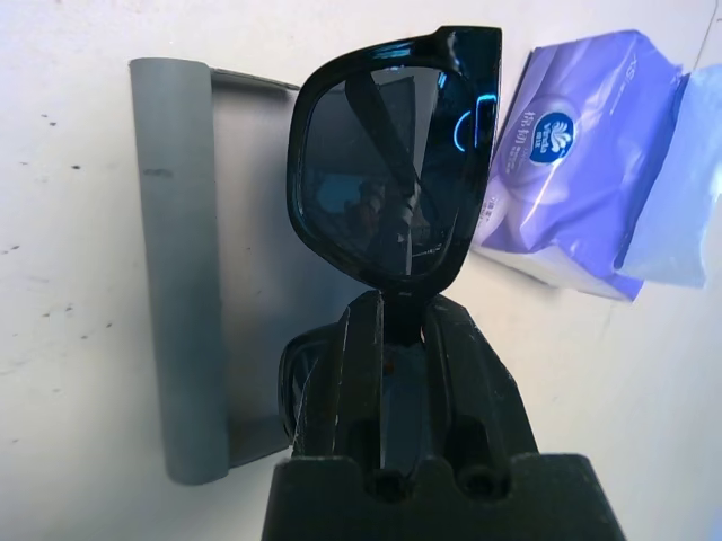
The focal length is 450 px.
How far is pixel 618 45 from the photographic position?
8.26 inches

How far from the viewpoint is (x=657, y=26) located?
31.8cm

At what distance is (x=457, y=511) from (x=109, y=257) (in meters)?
0.144

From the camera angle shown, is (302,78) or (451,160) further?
(302,78)

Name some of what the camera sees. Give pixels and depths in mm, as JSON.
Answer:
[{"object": "black sunglasses", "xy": [389, 158], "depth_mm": 108}]

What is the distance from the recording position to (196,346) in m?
0.154

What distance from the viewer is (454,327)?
0.104 meters

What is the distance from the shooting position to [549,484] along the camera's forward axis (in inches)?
2.40

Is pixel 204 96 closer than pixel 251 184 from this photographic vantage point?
Yes

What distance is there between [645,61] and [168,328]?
24.3 cm

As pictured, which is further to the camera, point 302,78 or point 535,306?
point 535,306

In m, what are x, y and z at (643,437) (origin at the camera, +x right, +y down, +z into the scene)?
(0.322, 0.191, 0.493)

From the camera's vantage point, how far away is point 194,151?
5.46 inches

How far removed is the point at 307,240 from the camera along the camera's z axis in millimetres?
120

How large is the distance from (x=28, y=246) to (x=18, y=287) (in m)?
0.014

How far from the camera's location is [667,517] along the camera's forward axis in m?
0.619

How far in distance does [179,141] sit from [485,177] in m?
0.093

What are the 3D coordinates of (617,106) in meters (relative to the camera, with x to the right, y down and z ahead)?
(0.126, -0.078, 0.213)
